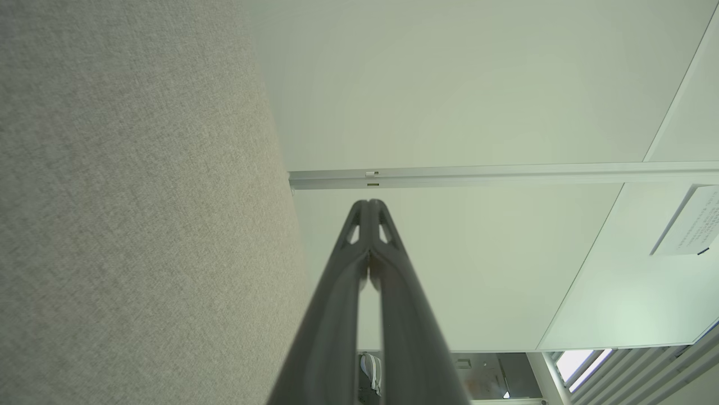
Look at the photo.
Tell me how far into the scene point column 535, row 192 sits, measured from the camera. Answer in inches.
29.4 in.
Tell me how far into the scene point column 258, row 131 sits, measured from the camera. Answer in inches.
12.1 in.
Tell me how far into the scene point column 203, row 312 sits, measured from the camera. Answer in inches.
8.0 in.
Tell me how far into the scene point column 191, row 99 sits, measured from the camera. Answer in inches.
7.8 in.
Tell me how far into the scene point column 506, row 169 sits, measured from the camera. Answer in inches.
27.6 in.
